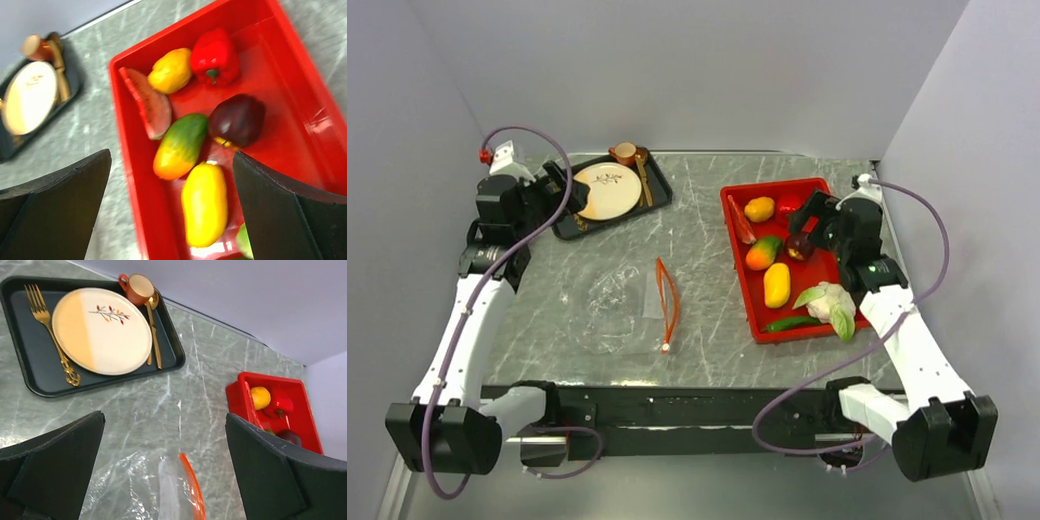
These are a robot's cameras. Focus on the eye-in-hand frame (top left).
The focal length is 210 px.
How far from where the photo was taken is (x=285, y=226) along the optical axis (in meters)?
0.076

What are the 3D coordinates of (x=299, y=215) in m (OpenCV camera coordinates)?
(0.039, 0.027, 0.067)

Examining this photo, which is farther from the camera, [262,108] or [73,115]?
[73,115]

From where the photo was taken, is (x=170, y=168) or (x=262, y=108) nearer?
(x=262, y=108)

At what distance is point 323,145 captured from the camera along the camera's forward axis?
0.277 m

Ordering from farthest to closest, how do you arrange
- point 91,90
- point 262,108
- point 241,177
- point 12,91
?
1. point 12,91
2. point 91,90
3. point 262,108
4. point 241,177

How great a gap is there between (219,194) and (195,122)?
11.2cm

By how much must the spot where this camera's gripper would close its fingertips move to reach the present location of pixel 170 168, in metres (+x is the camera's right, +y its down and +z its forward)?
(-0.006, 0.042, 0.176)

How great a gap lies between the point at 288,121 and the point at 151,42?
0.844 feet

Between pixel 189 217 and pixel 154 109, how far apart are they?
0.595 feet

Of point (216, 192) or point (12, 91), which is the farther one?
point (12, 91)

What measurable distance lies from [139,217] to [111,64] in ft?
0.874

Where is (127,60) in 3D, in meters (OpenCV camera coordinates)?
(-0.091, -0.126, 0.387)

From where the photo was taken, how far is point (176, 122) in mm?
343

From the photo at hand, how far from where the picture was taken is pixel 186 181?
32.4cm

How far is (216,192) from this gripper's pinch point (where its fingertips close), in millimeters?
174

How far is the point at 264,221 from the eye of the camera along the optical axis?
0.094m

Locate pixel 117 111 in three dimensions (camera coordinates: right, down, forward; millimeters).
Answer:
(-104, -29, 362)

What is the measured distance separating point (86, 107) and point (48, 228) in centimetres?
46.1

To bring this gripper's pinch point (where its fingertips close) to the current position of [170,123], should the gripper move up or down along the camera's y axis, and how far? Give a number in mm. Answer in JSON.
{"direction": "up", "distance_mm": 28}

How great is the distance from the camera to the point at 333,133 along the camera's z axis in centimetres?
23.7

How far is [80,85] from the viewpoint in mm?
518

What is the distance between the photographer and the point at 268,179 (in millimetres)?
92

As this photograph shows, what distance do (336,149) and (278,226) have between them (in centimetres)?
21.5

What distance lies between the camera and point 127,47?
491 mm

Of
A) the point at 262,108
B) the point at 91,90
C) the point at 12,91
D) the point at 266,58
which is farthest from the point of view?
the point at 12,91

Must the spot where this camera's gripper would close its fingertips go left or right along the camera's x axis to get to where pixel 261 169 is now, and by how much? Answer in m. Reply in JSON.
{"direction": "right", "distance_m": 0.046}
